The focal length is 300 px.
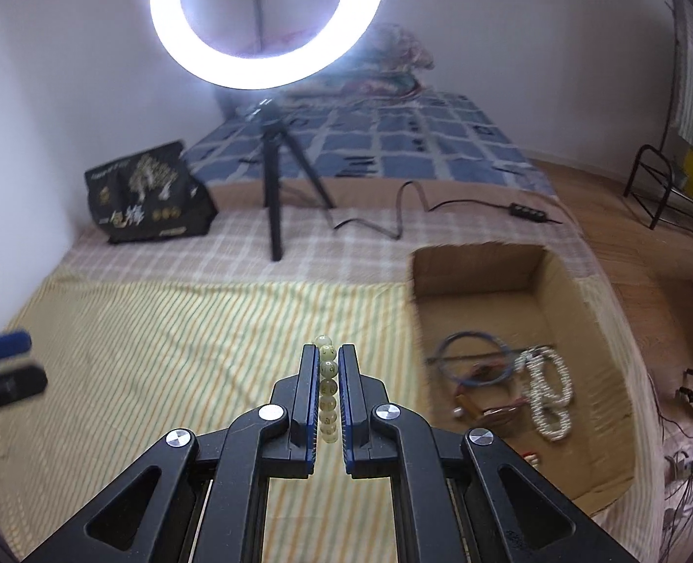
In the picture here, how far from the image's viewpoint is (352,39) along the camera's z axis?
0.741ft

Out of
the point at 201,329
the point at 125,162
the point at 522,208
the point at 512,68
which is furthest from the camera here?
the point at 512,68

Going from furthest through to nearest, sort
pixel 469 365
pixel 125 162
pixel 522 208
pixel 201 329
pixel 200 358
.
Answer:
1. pixel 522 208
2. pixel 125 162
3. pixel 201 329
4. pixel 200 358
5. pixel 469 365

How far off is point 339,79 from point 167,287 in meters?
0.909

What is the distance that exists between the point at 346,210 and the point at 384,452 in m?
0.405

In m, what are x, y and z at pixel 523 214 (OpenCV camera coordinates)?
(0.287, -0.106, 0.421)

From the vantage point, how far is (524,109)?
3.937 ft

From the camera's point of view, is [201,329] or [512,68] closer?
[201,329]

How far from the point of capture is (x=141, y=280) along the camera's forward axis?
36.0 cm

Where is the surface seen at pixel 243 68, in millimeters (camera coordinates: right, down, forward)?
(-110, -236, 260)

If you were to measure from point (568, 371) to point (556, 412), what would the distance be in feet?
0.162

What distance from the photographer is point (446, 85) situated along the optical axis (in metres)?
1.207

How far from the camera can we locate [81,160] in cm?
42.6

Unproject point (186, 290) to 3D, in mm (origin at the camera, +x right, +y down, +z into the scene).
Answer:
(-201, 12, 343)

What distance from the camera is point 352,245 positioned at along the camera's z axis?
0.388m

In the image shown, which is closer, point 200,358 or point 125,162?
point 200,358

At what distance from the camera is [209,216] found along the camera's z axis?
1.428 ft

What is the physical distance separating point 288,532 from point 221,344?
0.639ft

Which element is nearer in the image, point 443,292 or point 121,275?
point 443,292

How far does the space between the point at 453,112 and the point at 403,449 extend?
3.812ft

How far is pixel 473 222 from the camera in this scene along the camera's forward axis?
1.355 feet

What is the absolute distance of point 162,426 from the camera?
0.727 feet

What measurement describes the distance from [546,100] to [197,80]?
1637 mm
